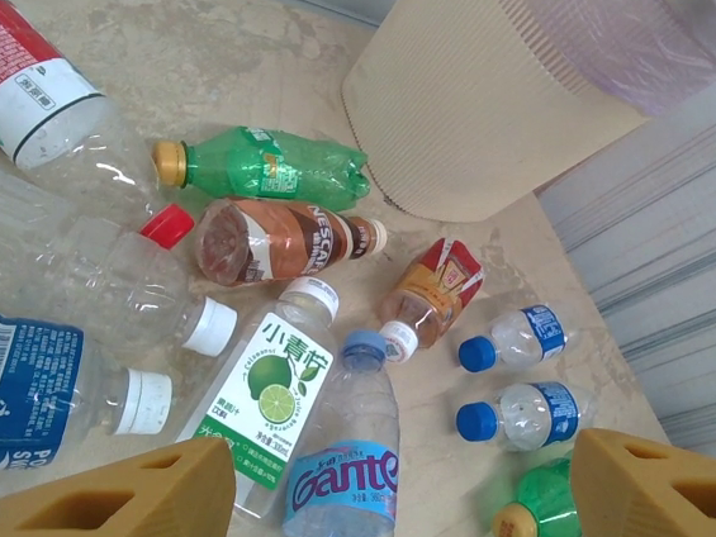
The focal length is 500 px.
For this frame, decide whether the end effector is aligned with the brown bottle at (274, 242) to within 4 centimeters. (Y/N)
N.

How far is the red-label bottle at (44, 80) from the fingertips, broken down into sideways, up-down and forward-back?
Left: 19 centimeters, up: 5 centimeters and forward: 21 centimeters.

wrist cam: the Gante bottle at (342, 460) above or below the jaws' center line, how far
Down: 14 centimeters.

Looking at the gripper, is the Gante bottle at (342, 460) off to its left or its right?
Left.

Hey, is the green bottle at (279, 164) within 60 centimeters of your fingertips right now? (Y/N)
Y.

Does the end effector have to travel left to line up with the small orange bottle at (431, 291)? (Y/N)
N.

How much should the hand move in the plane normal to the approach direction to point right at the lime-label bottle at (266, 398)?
Left: 7 centimeters and down: 12 centimeters.

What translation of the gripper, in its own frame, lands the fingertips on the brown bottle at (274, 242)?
Left: 8 centimeters, down: 5 centimeters and forward: 22 centimeters.

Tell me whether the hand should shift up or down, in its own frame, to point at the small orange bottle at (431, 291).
Down.

